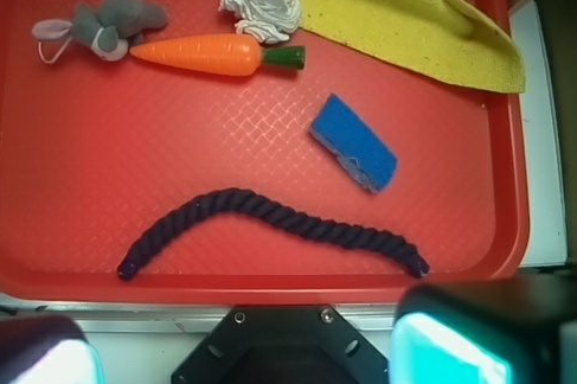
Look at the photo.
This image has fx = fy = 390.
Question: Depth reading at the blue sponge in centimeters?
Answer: About 27.7 cm.

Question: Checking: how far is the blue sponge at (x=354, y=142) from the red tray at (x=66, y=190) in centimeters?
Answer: Straight line: 21.6 cm.

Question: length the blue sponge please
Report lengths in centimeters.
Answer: It's about 7.0 cm long.

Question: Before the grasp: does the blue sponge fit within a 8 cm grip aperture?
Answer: yes

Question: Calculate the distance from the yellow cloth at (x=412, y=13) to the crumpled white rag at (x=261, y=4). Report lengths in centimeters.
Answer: About 12.7 cm apart.

